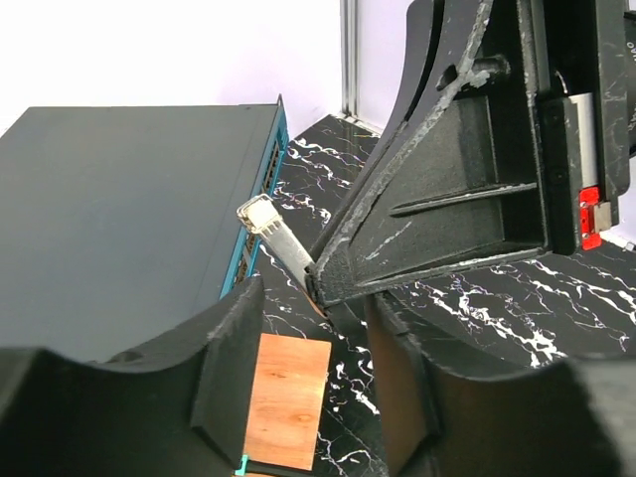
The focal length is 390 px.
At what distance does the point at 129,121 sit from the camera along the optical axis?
15.28 inches

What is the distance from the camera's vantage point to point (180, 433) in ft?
0.201

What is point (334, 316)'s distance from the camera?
0.596 m

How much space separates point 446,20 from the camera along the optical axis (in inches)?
5.02

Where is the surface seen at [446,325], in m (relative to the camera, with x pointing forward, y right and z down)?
(0.575, 0.189, 0.124)

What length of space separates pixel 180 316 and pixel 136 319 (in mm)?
30

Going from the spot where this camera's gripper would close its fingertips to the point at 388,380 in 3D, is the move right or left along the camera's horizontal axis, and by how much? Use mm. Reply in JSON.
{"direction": "right", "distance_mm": 21}

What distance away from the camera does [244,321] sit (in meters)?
0.112

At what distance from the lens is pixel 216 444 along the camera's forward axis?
8.3 centimetres

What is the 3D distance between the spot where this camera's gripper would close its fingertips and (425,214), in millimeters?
51

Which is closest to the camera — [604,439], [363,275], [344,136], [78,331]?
[604,439]

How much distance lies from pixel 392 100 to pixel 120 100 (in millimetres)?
560

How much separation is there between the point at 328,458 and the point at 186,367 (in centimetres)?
47.9

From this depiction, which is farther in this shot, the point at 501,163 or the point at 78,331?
the point at 78,331

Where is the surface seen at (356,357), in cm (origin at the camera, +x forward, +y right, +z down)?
(55.4, 5.3, 16.5)

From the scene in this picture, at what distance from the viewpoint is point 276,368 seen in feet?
1.772

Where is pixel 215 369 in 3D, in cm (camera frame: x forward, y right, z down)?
(8.1, -2.2, 2.7)

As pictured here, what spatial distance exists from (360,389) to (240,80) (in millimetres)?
550

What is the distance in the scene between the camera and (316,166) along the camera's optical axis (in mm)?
814

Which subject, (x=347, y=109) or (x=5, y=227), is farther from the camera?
(x=347, y=109)

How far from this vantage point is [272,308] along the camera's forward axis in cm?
61.2

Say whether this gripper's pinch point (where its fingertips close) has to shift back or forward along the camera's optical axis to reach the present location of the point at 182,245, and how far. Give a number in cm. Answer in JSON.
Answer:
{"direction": "forward", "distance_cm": 13.9}

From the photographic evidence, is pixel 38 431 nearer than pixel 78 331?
Yes

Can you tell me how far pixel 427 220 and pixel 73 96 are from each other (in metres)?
0.542

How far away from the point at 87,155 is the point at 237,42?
38.4cm

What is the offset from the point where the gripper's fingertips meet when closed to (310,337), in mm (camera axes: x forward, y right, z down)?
(428, -11, 123)

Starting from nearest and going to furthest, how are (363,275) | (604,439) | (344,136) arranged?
1. (604,439)
2. (363,275)
3. (344,136)
